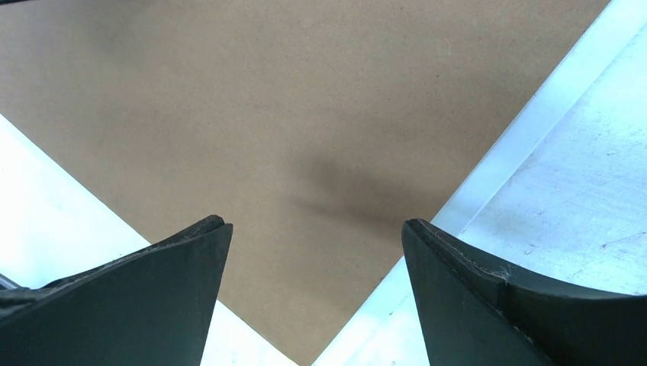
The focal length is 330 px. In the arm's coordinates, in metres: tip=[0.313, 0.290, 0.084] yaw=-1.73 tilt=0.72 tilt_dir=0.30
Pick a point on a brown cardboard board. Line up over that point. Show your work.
Brown cardboard board: pixel (262, 112)
Going straight down, the gripper lands at: (342, 197)
Gap right in the image: about -0.049 m
Gap up in the image: about 0.047 m
Image right, in the arm's axes = (cos(yaw), sin(yaw)) = (cos(-1.73), sin(-1.73)) = (-0.159, -0.987)
Image up, in the arm's axes = (-sin(yaw), cos(yaw)) = (0.987, -0.159)
Move = gap right * image right + gap up * image up = -0.049 * (-0.159, -0.987) + 0.047 * (0.987, -0.159) = (0.054, 0.041) m
Goal = tip + move = (0.313, 0.290) + (0.054, 0.041) = (0.367, 0.331) m
Distance to move = sqrt(0.054^2 + 0.041^2) = 0.068 m
Already lined up (within 0.02 m)? 0.068 >= 0.02, so no
